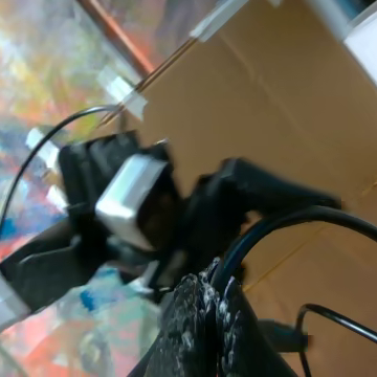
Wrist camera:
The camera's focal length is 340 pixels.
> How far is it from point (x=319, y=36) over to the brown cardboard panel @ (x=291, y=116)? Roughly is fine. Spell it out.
Two hundred thirteen millimetres.
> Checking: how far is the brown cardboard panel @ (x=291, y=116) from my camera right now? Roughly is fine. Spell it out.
Eight hundred seventy-one millimetres.
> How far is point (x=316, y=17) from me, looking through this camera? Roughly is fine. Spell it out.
Eight hundred thirty-seven millimetres.
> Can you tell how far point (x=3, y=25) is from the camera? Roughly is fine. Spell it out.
Eight hundred seventy-six millimetres.
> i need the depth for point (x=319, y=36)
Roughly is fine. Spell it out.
Eight hundred forty-two millimetres.
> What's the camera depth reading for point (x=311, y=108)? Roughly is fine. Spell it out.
Eight hundred sixty-seven millimetres.
